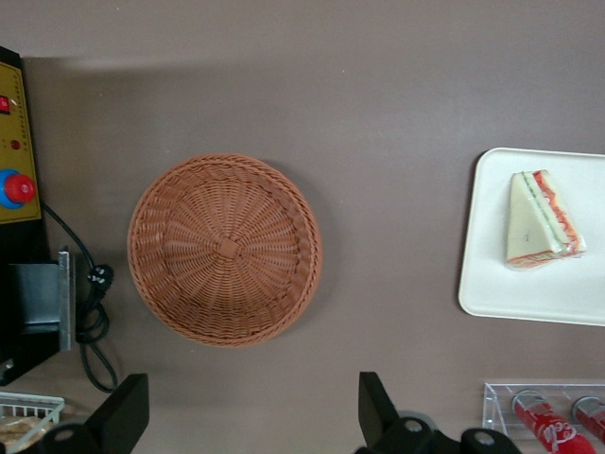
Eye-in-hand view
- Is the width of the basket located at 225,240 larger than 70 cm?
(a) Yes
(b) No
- (b)
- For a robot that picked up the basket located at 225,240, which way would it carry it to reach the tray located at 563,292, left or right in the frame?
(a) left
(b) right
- (b)
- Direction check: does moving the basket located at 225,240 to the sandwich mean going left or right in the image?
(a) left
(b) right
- (b)
